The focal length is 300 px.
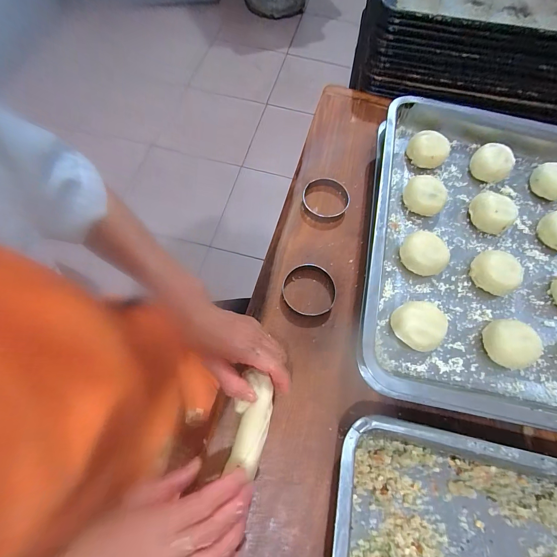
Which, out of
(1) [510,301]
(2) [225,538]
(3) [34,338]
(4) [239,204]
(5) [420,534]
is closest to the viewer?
(3) [34,338]

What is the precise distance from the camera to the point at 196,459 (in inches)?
11.40

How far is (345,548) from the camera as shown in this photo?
0.244m

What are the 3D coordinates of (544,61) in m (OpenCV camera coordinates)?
(0.404, -0.329, 0.432)

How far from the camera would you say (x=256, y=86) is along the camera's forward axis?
1.632 metres

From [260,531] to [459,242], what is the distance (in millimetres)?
396

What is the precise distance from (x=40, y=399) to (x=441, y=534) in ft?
1.207

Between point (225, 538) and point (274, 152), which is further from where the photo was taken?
point (274, 152)

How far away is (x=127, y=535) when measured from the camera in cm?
23.2

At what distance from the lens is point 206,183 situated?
1.371 m

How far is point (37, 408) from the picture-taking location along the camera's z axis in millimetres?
205

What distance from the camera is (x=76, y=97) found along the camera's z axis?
121.9 centimetres

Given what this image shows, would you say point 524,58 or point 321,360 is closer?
point 321,360

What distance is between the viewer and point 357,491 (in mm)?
295

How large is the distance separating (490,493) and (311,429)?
190mm

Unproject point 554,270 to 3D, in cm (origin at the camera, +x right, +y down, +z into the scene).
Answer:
(35.4, -1.0, 36.7)

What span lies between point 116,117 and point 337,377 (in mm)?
1437

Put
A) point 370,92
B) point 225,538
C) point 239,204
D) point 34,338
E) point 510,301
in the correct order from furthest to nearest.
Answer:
1. point 239,204
2. point 370,92
3. point 510,301
4. point 225,538
5. point 34,338

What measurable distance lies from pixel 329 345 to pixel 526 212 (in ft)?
1.095

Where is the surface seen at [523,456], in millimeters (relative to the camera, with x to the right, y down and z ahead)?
(232, 168, 274)

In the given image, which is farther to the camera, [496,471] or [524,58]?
[524,58]

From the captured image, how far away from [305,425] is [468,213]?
33.6 cm

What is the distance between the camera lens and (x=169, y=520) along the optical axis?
23.5 centimetres
